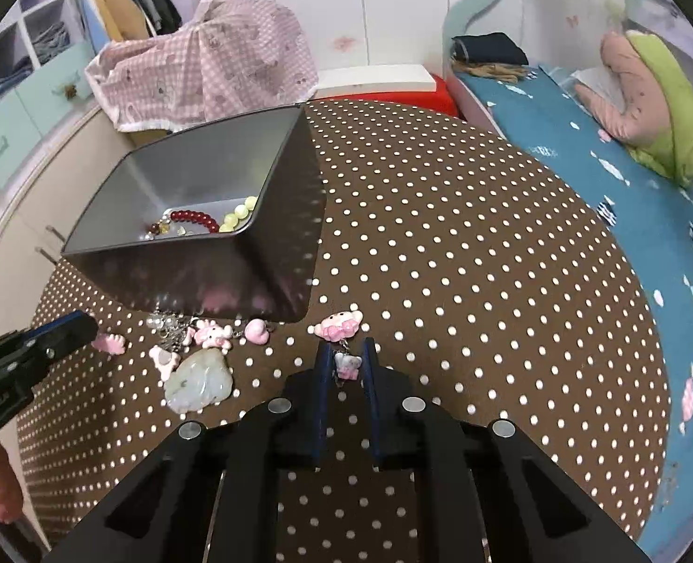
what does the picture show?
A black gripper is over a brown surface with white dots, near some small charms and a dark bin holding beaded jewellery, with a blue bed in the background.
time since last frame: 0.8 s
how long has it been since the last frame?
It has been 0.8 s since the last frame.
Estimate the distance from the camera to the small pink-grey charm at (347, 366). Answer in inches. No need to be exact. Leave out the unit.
5
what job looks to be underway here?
picking up small charms
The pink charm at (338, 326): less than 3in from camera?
No
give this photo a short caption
A gripper reaches for little trinkets on a polka dot surface.
